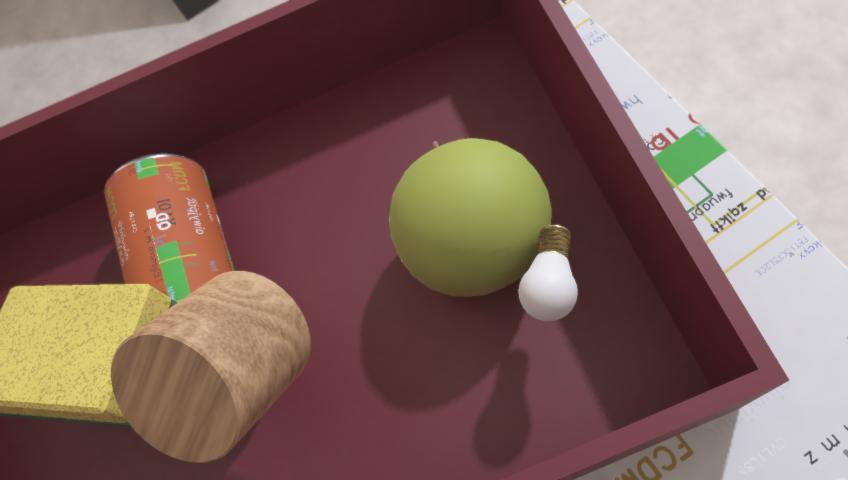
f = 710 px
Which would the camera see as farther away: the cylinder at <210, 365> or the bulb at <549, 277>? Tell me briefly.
The bulb is further.
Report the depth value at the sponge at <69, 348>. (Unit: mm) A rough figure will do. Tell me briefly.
Estimated at 312 millimetres.
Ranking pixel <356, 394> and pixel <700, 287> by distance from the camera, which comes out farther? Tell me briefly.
Pixel <356, 394> is deeper.
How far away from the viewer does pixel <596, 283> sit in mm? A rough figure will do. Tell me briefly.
Around 358 millimetres.
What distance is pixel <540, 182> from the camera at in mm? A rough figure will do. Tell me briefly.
The camera is 324 millimetres from pixel <540, 182>.
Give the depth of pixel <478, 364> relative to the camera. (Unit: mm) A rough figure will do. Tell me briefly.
Approximately 353 millimetres.
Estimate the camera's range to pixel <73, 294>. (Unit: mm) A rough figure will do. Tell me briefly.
Roughly 328 millimetres.
